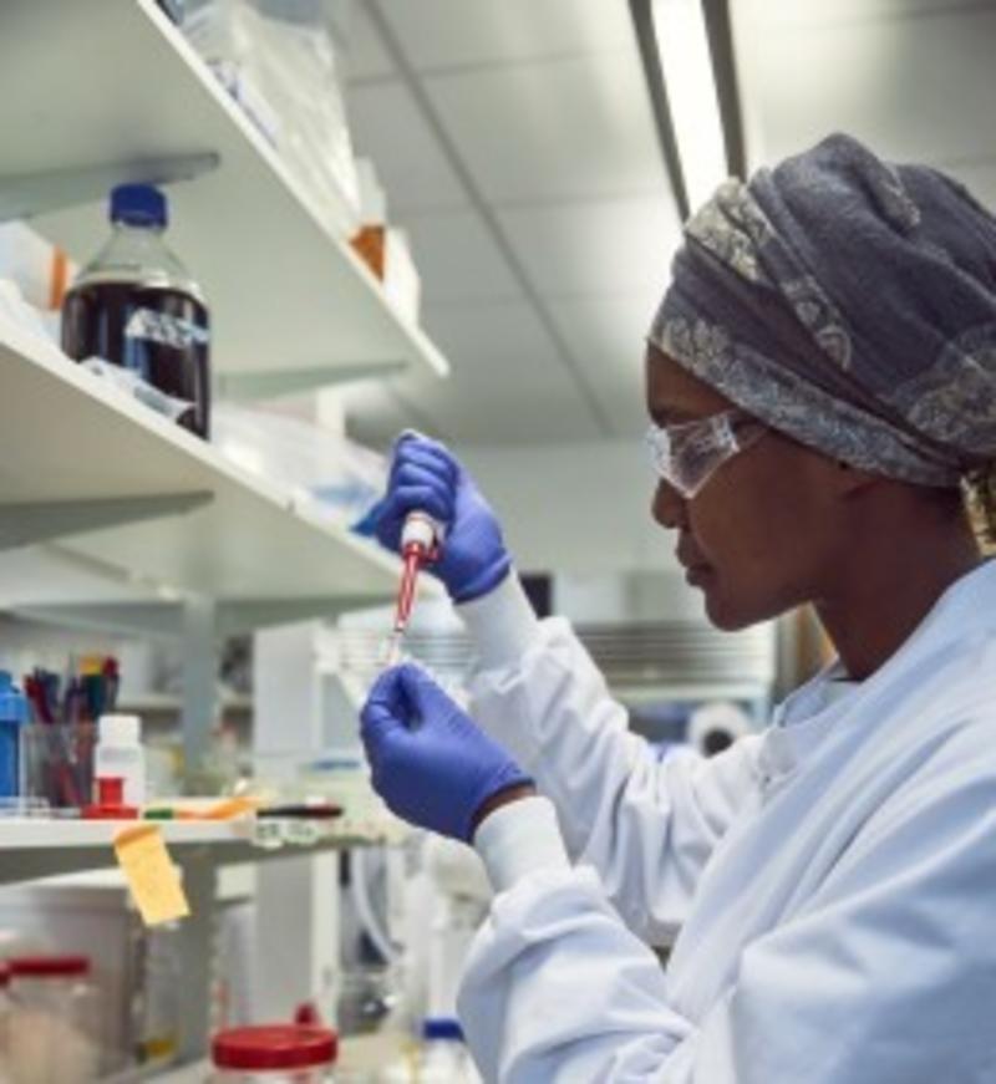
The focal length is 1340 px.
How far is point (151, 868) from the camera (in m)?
1.200
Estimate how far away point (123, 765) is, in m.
1.282
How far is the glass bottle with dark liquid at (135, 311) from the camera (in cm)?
142.4
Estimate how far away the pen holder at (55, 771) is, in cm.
133.7
